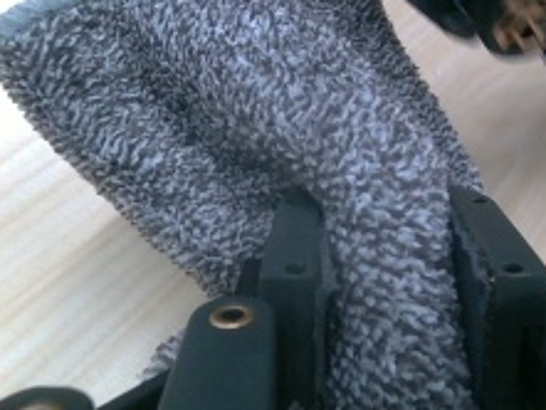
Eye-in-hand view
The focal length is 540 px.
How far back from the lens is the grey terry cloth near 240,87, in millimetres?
around 98 millimetres
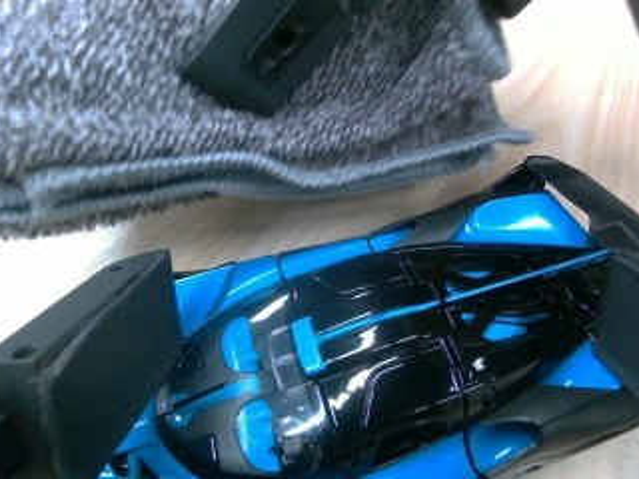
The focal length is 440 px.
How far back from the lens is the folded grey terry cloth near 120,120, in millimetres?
around 102 millimetres
